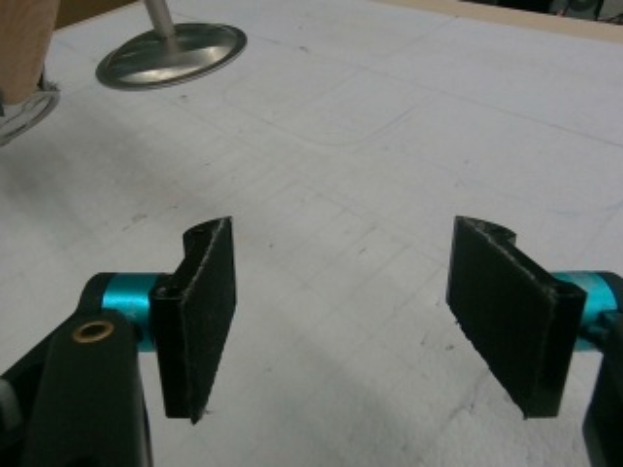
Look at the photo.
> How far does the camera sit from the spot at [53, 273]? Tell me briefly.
I'd say 213 mm.
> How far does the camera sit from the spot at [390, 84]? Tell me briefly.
I'd say 314 mm.
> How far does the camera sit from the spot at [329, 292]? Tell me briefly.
I'd say 185 mm.
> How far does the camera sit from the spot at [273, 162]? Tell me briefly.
I'd say 260 mm.
